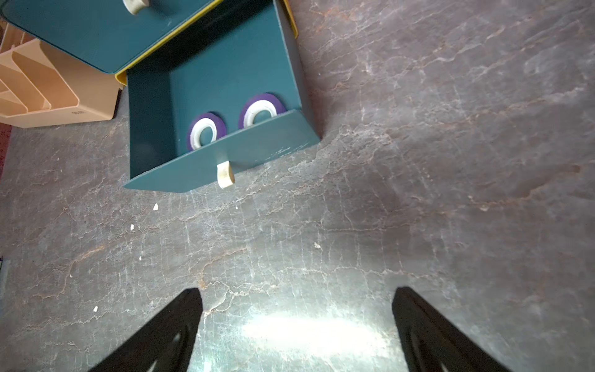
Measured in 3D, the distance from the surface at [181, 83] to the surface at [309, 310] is thirty centimetres.
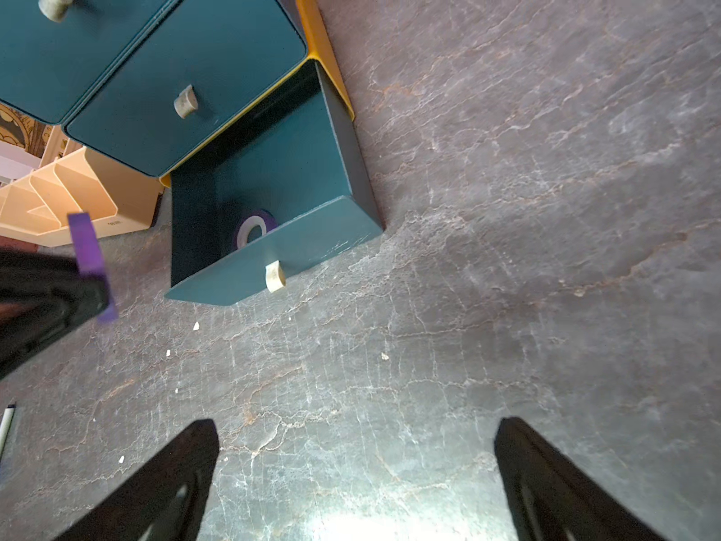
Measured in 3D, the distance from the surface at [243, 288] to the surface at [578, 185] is twenty-seven centimetres.
